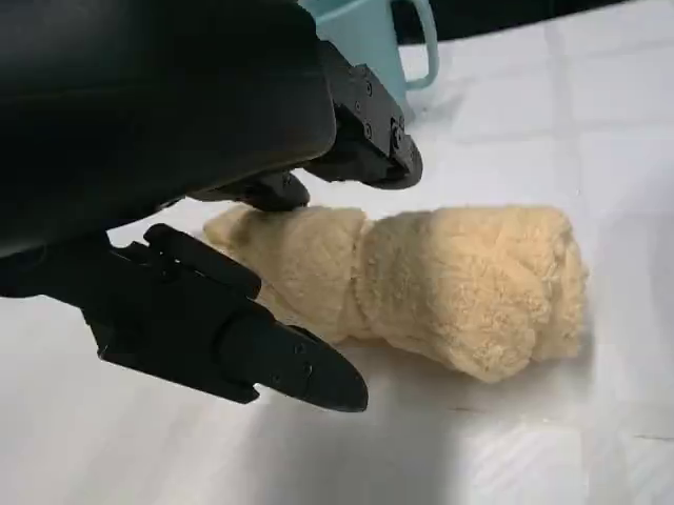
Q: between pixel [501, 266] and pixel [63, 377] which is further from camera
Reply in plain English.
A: Comparing pixel [501, 266] with pixel [63, 377], the object at greater depth is pixel [63, 377].
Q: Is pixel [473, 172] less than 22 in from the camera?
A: yes
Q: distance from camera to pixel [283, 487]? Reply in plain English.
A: Pixel [283, 487] is at a depth of 6.6 in.
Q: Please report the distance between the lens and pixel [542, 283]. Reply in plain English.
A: Measured from the camera, pixel [542, 283] is 5.5 in away.
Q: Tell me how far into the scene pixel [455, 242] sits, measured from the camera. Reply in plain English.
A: Measured from the camera, pixel [455, 242] is 5.8 in away.
